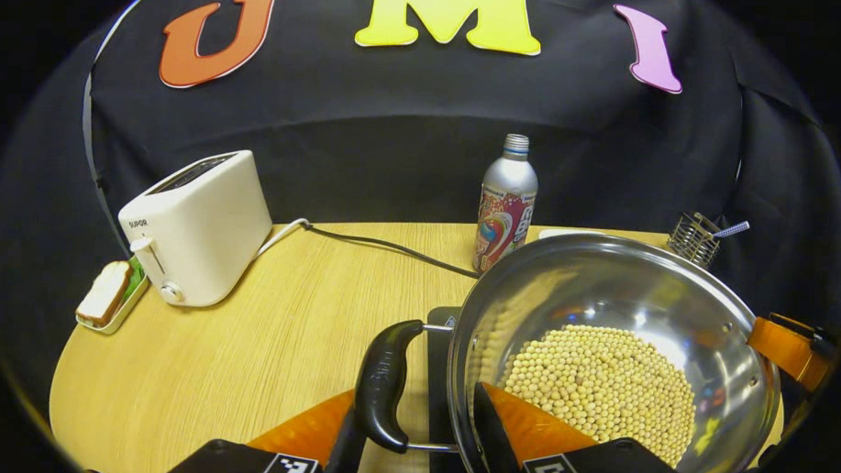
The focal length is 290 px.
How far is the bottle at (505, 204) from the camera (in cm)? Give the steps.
Actual size ≈ 5.7 cm
Opposite edges: (479, 201), (533, 208)
Size in the image = sqrt((533 - 479)^2 + (208 - 201)^2) = 54 px
Distance = focal length * actual size / size in the image = 290 * 5.7 / 54 = 30.6 cm
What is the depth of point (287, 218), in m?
0.55
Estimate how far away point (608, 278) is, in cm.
22.4
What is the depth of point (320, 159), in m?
0.49
